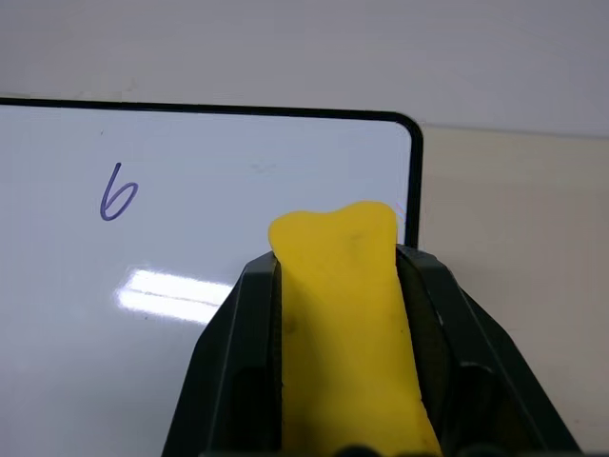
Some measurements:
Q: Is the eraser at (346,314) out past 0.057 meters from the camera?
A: yes
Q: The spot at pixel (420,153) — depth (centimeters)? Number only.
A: 15.6
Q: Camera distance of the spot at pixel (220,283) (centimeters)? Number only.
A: 14.2
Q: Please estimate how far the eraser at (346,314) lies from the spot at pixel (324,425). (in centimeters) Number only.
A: 2.4
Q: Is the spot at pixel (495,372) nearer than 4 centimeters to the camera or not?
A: no
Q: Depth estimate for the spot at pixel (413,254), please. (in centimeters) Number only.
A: 9.2
